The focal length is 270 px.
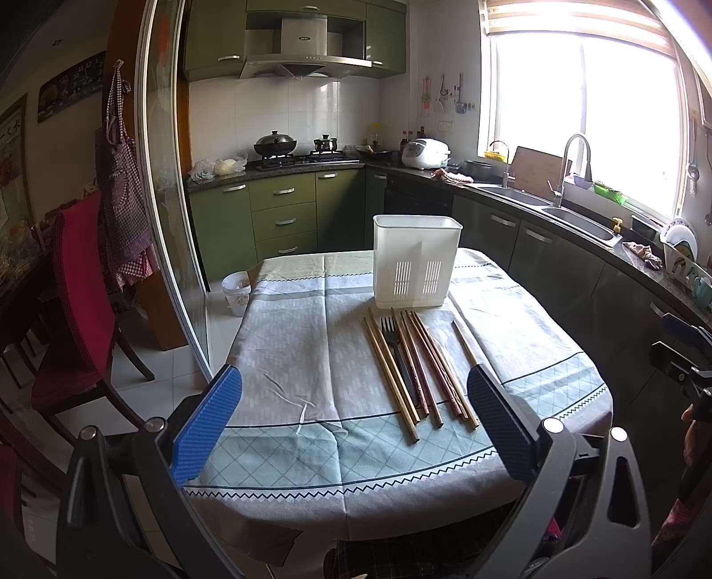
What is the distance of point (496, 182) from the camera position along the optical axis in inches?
57.53

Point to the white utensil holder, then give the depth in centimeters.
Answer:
(416, 267), 45.2 centimeters

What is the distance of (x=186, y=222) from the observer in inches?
55.94

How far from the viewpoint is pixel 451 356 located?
0.397 metres

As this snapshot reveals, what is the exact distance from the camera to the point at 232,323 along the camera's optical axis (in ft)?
5.135

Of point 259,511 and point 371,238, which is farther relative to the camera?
point 371,238

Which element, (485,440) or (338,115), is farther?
(338,115)

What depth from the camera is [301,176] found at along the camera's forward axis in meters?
1.733

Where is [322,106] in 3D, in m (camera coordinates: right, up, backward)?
(-0.272, 1.627, -2.000)

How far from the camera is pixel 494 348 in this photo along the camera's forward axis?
0.401 meters

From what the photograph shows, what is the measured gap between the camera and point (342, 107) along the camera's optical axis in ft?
6.820

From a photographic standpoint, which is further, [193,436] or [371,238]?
[371,238]

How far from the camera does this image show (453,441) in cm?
27.5

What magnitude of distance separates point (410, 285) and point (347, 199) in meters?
1.660

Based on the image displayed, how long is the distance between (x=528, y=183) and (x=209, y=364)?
2.009 m

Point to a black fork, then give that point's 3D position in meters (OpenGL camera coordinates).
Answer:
[392,341], at (0.060, -0.077, -0.420)

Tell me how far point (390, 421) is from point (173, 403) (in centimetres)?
122.0

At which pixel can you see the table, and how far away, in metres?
[285, 356], 0.396 metres

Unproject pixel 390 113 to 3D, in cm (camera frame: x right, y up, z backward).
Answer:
(33.9, 163.5, -211.1)

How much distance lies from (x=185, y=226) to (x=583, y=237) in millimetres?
1935
